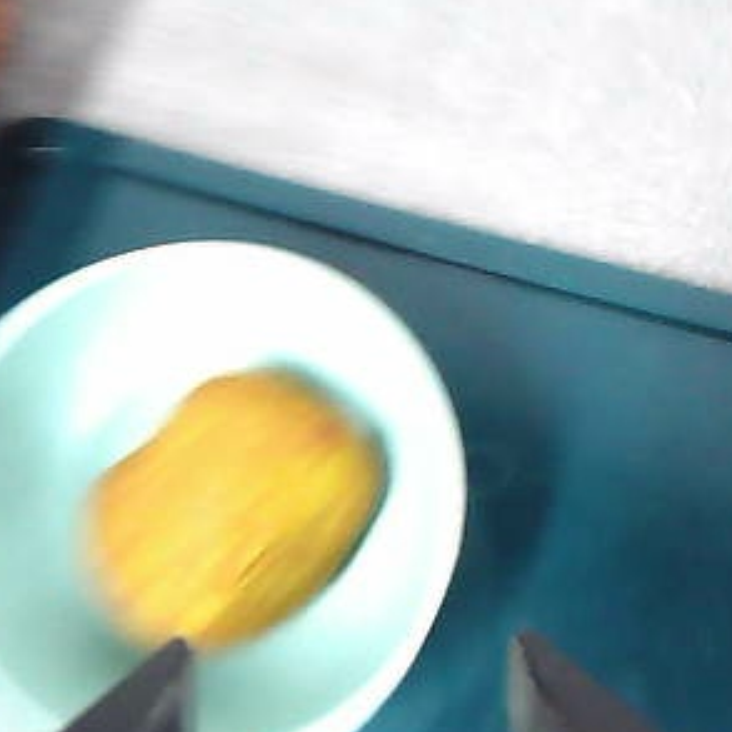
Measured from the camera, the golden fruit @ (233, 505) is 9.8 inches away.
The golden fruit @ (233, 505) measures 2.8 inches across.
